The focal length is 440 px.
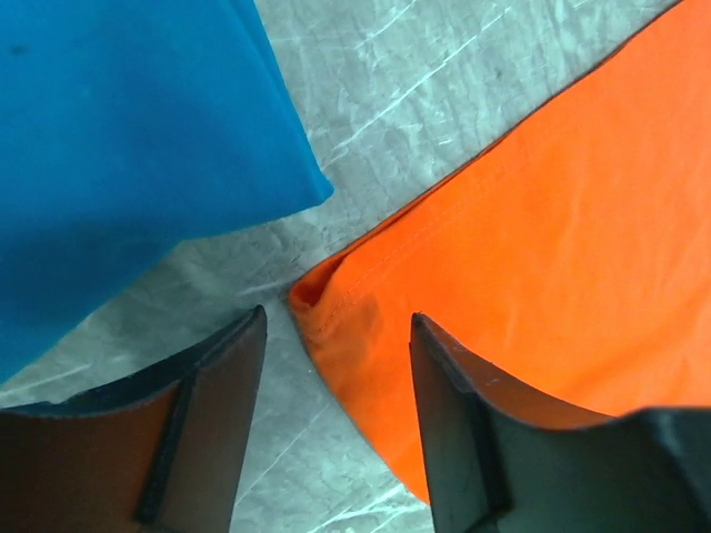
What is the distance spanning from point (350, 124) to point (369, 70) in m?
0.018

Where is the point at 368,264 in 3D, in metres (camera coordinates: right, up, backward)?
(0.005, 0.002, -0.163)

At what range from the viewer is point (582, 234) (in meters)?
0.232

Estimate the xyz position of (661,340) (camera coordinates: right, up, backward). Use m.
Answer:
(0.240, -0.055, -0.335)

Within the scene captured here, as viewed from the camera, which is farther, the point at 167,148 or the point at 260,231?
the point at 260,231

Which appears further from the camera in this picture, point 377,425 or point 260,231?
point 377,425

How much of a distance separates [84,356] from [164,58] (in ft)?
0.292

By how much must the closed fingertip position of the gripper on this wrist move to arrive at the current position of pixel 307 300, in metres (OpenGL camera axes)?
(-0.011, 0.007, -0.007)

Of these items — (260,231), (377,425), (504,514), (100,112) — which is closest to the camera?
(504,514)

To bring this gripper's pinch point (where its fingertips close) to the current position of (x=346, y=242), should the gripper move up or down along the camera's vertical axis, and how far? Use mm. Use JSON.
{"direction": "up", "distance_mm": 27}

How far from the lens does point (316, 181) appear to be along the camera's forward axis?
0.120 metres

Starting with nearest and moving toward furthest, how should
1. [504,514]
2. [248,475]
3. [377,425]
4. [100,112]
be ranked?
1. [504,514]
2. [100,112]
3. [248,475]
4. [377,425]

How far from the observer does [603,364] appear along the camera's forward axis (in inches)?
11.61

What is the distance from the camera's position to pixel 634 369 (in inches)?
12.84

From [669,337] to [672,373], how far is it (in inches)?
2.13

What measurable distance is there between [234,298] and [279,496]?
97 mm

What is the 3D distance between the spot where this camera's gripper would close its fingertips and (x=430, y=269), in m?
0.053

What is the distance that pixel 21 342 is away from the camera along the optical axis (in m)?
0.098

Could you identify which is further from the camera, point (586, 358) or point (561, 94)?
point (586, 358)

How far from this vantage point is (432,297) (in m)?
0.188

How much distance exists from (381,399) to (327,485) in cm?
4.9

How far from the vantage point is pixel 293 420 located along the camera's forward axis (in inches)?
6.91

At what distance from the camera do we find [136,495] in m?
0.066

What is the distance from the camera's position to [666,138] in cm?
24.4

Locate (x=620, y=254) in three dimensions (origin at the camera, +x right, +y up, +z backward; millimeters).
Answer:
(161, 9, -260)

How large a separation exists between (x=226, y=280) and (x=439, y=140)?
0.094 m

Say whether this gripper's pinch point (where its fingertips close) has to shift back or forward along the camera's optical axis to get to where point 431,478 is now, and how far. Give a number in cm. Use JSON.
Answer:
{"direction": "back", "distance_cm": 4.2}
